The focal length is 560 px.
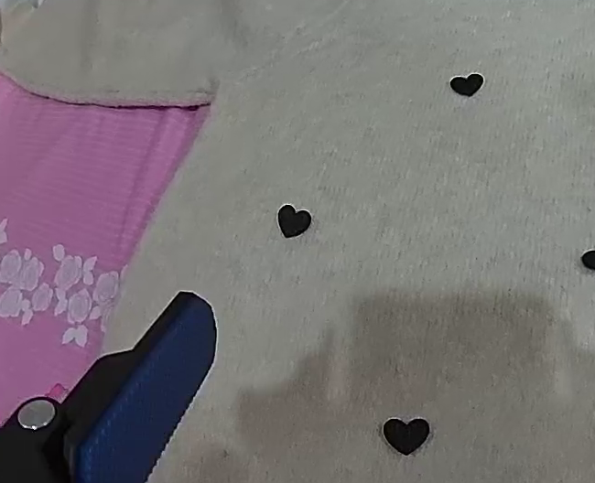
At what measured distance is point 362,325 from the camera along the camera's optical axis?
10.07 inches

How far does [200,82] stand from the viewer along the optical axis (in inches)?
14.79

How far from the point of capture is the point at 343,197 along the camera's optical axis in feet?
0.95

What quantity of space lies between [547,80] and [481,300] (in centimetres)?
13.5

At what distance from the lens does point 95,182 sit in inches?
15.47

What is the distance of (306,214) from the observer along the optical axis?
28.7 cm

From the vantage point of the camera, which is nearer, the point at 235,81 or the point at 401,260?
the point at 401,260

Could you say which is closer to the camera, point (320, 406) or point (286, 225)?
point (320, 406)

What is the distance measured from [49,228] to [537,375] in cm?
33.3

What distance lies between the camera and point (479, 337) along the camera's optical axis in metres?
0.23

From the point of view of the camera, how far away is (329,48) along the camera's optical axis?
345 millimetres

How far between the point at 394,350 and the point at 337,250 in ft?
0.19

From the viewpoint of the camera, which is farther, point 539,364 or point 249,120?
point 249,120

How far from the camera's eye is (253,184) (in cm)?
30.9

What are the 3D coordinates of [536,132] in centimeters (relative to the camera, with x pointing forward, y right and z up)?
(26.8, 12.3, 5.5)

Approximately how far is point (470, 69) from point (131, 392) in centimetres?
27.8

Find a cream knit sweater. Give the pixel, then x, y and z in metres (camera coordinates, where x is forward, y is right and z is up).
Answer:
[580,155], at (0.254, 0.141, 0.040)

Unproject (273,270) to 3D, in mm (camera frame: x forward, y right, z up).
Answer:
(282, -12, -14)

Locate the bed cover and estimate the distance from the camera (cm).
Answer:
(13,209), 41.4 cm
